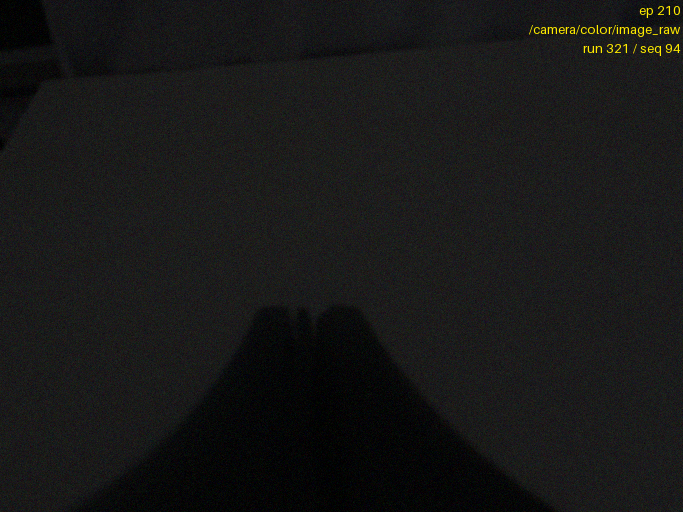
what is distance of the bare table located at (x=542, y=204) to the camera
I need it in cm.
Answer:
Close to 47.8 centimetres.
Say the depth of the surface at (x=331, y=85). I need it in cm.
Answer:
62.3 centimetres, roughly.
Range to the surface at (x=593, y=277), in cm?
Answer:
42.5 centimetres from the camera.
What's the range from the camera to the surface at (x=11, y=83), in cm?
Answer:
The camera is 69.3 centimetres from the surface at (x=11, y=83).
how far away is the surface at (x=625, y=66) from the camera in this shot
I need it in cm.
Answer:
Looks like 61.3 centimetres.
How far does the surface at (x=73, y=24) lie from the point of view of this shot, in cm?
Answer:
It's roughly 62.6 centimetres from the lens.
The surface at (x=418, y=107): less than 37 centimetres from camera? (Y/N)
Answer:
N
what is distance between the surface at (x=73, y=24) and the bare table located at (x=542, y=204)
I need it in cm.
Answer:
38.3 centimetres or so.
